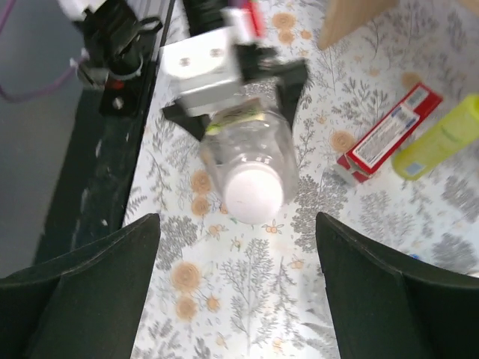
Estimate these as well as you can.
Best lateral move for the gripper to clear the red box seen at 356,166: left.
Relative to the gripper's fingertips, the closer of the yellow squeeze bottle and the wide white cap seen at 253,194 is the wide white cap.
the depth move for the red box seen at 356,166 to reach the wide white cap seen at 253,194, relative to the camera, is closer
